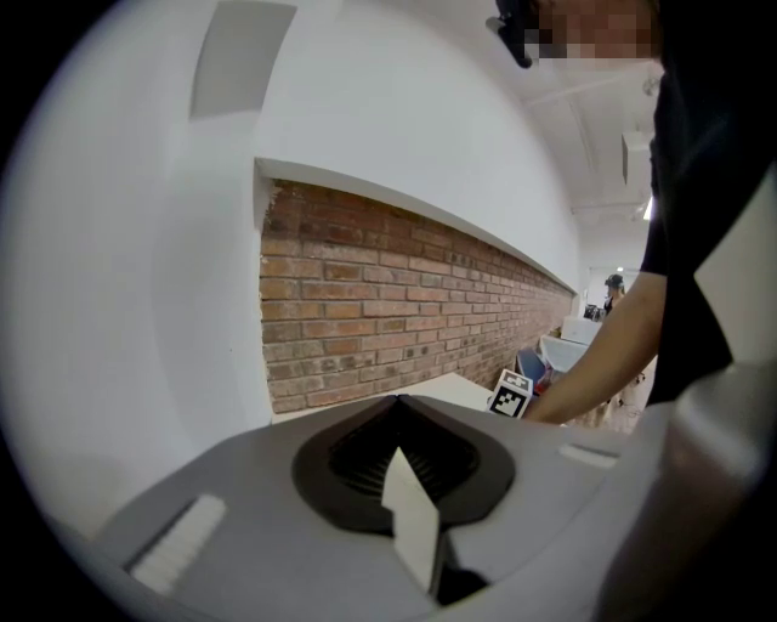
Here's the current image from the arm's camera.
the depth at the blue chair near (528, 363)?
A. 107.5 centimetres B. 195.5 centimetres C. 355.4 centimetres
A. 107.5 centimetres
